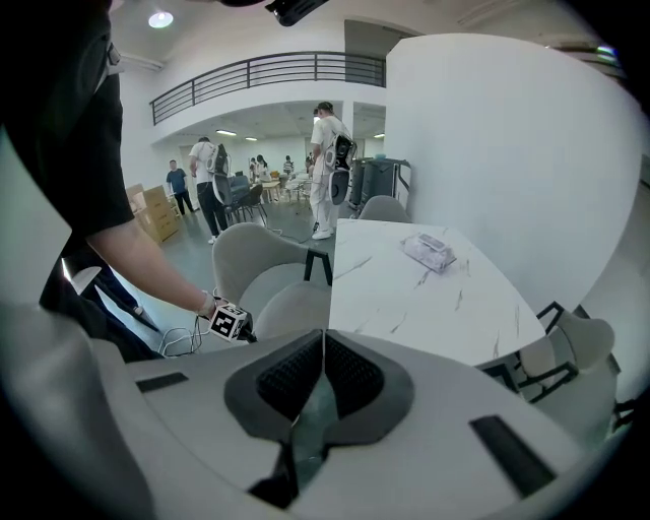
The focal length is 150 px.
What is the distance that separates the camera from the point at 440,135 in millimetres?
1299

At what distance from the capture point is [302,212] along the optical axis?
10.092ft

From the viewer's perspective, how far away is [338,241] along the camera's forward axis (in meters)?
0.589

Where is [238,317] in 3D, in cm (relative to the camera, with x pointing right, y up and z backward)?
(-21.9, -15.3, -33.2)

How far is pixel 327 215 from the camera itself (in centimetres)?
206.4

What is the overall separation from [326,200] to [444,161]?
1540mm

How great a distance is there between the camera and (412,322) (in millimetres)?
298

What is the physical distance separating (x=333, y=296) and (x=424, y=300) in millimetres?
235

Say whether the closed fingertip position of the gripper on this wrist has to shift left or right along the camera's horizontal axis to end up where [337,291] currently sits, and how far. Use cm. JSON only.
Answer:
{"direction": "right", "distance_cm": 3.5}

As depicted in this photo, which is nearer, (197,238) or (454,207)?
(454,207)

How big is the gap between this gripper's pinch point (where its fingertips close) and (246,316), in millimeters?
372

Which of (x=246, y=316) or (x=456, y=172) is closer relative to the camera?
(x=246, y=316)

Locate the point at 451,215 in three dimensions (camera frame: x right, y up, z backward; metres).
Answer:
(1.387, 0.445, -1.395)

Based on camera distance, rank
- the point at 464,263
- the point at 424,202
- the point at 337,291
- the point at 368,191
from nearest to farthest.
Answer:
the point at 337,291 → the point at 464,263 → the point at 424,202 → the point at 368,191

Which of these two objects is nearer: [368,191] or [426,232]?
[426,232]

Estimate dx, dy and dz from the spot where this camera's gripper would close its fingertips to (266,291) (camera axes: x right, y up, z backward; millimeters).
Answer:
(-541, -278, -1212)

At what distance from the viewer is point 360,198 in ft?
9.220

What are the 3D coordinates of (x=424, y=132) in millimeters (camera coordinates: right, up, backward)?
(1358, 1723, -1568)

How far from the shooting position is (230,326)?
12.55 inches

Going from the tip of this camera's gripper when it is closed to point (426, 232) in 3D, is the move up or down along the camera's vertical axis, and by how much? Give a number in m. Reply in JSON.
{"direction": "up", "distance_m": 0.170}

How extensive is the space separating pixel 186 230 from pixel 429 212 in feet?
15.015

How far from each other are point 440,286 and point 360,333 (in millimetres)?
288

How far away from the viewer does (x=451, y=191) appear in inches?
53.00

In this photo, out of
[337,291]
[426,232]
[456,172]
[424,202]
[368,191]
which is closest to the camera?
[337,291]

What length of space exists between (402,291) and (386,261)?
0.434ft

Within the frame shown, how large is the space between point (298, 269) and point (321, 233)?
0.734 meters

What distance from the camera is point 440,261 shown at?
1.349ft
